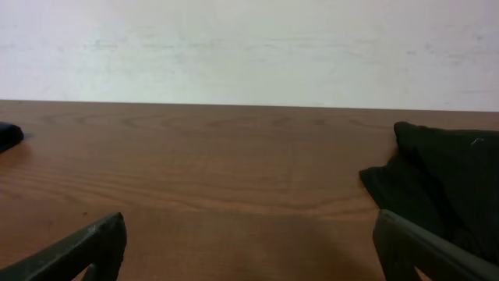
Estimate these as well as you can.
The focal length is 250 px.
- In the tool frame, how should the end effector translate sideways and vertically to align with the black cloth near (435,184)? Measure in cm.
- Right 24.8 cm; down 12.1 cm
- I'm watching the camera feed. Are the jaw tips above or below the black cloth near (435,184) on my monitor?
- Below
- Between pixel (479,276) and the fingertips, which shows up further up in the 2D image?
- The fingertips
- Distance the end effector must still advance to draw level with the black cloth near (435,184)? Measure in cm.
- About 20.7 cm
